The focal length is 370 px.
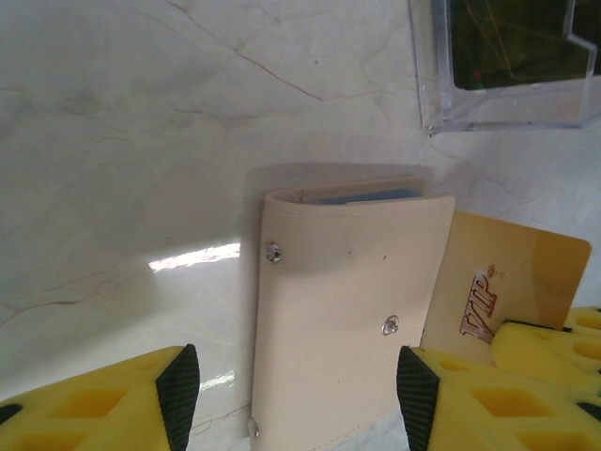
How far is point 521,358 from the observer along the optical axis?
0.426ft

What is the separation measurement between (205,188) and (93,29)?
0.142 feet

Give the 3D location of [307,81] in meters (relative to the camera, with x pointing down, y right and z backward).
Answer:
(-0.042, 0.004, -0.107)

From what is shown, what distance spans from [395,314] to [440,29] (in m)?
0.104

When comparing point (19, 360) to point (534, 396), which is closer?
point (534, 396)

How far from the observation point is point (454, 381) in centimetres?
7.0

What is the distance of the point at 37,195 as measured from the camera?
8.0 centimetres

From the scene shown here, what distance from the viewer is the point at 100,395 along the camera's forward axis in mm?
69

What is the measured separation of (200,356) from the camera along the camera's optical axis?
0.394 ft

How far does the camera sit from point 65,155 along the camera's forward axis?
0.081 meters

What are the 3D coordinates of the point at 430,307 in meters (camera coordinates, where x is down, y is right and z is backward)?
(0.036, 0.060, -0.162)

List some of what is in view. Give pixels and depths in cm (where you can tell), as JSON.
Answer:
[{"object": "blue card", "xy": [366, 197]}, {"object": "holder", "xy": [427, 85], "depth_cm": 13.3}, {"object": "gold card", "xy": [493, 282], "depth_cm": 14.3}, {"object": "wallet", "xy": [343, 310], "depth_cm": 12.6}, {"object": "table", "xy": [122, 141], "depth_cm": 8.6}]

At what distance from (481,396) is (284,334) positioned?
64mm

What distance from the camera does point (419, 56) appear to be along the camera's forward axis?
0.126m

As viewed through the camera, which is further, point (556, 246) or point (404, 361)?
point (556, 246)

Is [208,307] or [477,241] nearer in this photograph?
[208,307]

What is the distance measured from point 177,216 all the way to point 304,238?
0.036 m

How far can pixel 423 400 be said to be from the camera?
76 millimetres
